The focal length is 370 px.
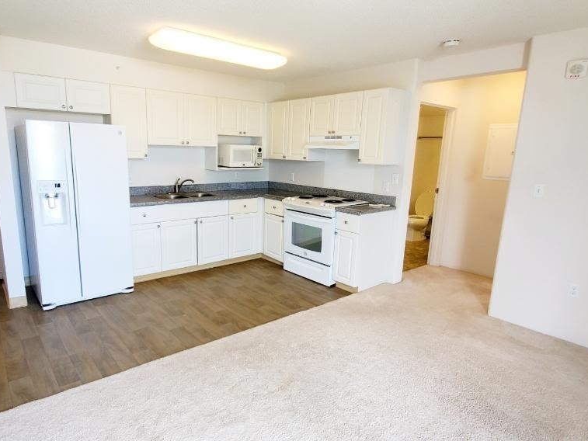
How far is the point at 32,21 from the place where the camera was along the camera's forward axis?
262 cm

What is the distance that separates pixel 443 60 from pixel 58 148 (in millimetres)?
3701

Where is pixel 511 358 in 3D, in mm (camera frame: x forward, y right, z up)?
(2900, 1575, -1015)

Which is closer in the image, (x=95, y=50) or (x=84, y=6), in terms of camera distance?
(x=84, y=6)

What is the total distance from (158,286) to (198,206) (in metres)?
1.00

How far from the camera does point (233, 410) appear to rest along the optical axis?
6.84 ft

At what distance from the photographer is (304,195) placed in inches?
198

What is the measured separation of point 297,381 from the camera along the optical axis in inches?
94.7

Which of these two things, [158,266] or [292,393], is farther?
[158,266]

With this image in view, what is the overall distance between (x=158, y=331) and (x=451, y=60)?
3.67 metres

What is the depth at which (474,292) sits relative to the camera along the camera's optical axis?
13.8 feet

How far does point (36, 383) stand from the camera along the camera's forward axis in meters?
2.17

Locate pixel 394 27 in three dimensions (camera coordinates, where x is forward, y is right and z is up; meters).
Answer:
(2.87, 0.74, 1.45)

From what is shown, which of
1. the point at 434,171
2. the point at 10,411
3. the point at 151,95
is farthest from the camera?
the point at 434,171

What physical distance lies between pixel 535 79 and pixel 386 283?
232 cm

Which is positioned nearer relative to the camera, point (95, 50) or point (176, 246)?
point (95, 50)

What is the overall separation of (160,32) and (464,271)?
4.37 meters

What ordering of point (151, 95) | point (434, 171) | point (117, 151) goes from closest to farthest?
point (117, 151) → point (151, 95) → point (434, 171)

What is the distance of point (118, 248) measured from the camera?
11.5 ft

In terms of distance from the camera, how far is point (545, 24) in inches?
113

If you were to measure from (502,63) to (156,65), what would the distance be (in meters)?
3.40

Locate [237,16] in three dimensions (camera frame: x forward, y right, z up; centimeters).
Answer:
(258, -41, 144)

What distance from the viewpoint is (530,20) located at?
277 cm
